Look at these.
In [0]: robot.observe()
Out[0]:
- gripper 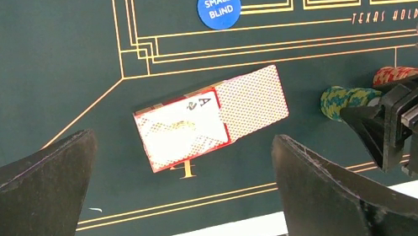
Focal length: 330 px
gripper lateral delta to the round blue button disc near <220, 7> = 3.0 centimetres right
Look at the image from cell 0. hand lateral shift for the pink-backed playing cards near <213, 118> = 2.4 centimetres right
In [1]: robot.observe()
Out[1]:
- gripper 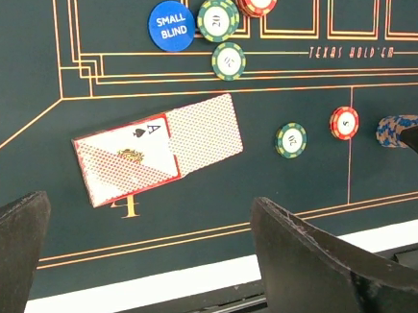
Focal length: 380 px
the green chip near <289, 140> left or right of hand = right
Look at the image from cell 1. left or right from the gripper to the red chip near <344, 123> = right
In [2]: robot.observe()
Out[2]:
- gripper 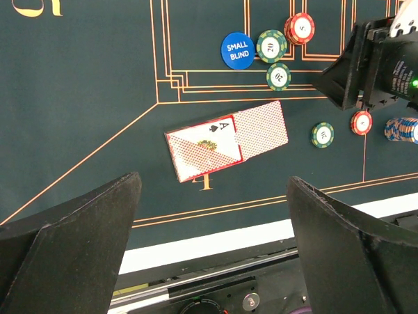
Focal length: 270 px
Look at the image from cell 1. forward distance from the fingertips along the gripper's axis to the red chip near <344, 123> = 24.5 centimetres
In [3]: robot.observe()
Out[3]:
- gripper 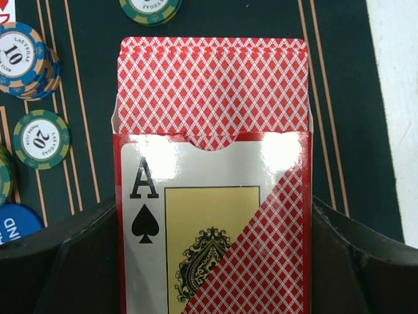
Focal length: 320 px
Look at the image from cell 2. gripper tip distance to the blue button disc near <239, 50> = 26.4 centimetres
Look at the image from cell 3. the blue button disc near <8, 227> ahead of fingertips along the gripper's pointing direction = 0.9 centimetres
